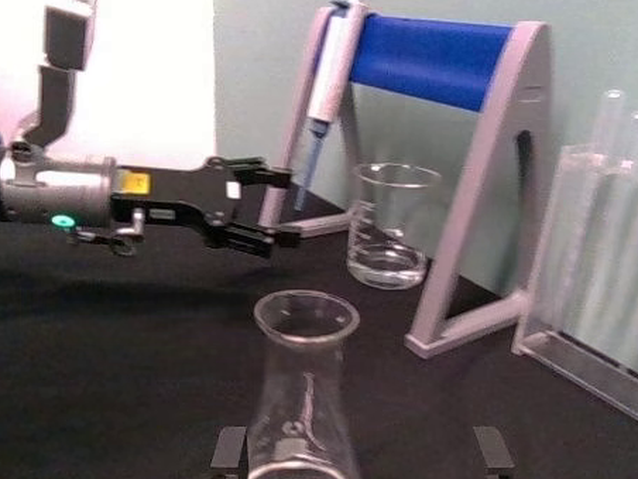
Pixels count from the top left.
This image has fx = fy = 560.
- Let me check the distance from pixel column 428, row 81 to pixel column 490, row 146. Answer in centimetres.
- approx 10 cm
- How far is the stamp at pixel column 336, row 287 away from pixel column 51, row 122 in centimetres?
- I can't spot any stamp.
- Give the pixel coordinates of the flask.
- column 298, row 438
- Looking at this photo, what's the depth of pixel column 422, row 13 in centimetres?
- 63 cm, roughly.
